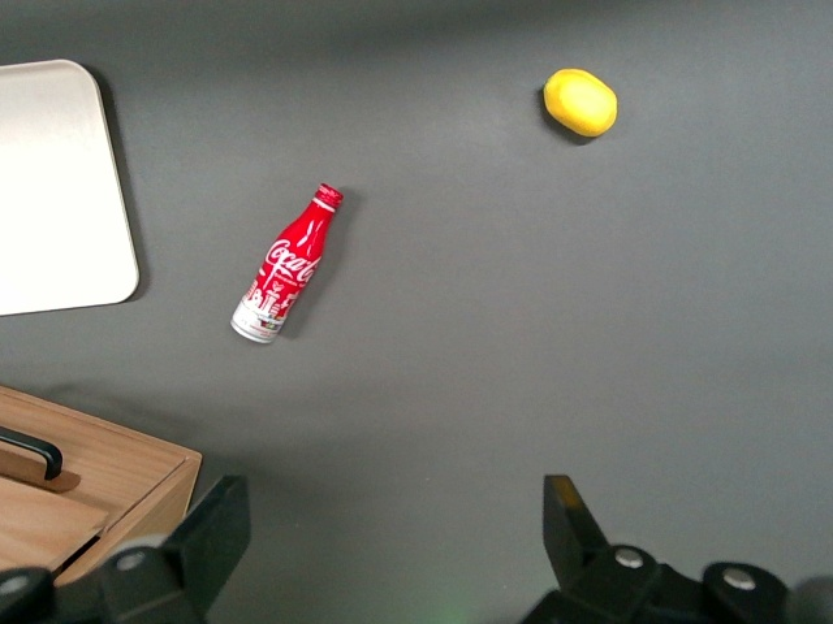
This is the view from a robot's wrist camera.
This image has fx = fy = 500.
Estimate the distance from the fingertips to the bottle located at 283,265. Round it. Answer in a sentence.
The bottle located at 283,265 sits 42 centimetres from the gripper's fingertips.
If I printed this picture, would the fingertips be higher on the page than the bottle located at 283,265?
No.
